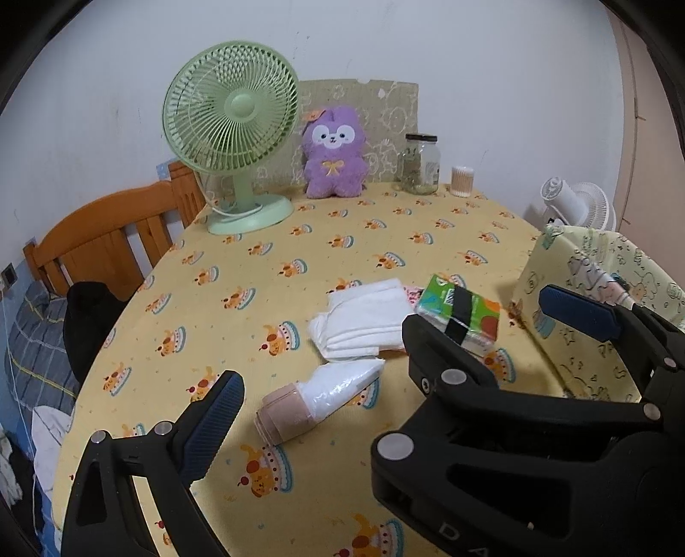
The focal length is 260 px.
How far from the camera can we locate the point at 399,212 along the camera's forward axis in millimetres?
452

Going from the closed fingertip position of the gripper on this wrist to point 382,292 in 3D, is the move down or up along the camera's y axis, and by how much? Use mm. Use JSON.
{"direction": "up", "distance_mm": 41}

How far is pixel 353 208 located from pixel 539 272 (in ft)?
1.19

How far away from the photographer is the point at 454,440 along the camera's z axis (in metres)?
0.05

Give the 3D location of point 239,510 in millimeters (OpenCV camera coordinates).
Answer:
(-63, 126, 111)

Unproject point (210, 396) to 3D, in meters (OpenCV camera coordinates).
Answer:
(-0.052, 0.037, 0.087)

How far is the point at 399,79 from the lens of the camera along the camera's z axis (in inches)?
18.28

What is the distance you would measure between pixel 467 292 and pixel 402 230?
0.664 ft

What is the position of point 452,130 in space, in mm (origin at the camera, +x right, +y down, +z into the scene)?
(284, -451, 555)

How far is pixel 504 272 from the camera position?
0.964ft

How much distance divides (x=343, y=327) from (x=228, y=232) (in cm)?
34.4

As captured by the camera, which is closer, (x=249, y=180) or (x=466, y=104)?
(x=249, y=180)

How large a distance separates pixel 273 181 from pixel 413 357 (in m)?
0.63

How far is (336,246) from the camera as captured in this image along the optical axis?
0.36 m

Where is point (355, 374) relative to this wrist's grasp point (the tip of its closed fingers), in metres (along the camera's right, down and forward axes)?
(0.007, 0.015, 0.042)

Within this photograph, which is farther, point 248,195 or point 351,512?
point 248,195

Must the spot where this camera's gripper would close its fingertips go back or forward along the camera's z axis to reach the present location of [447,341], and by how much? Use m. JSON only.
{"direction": "back", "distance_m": 0.047}

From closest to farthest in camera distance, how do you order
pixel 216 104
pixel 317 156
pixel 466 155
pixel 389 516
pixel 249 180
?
pixel 389 516 → pixel 216 104 → pixel 249 180 → pixel 317 156 → pixel 466 155

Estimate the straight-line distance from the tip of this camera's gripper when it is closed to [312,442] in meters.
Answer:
0.06

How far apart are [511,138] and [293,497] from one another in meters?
0.92

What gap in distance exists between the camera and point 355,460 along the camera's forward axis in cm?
14.1

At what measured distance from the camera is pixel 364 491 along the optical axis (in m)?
0.12

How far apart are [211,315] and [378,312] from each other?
177 millimetres

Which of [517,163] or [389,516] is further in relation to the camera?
[517,163]

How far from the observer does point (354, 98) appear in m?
0.49

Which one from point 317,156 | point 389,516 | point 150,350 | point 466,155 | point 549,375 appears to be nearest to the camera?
point 389,516

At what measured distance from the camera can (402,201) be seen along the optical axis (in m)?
0.51
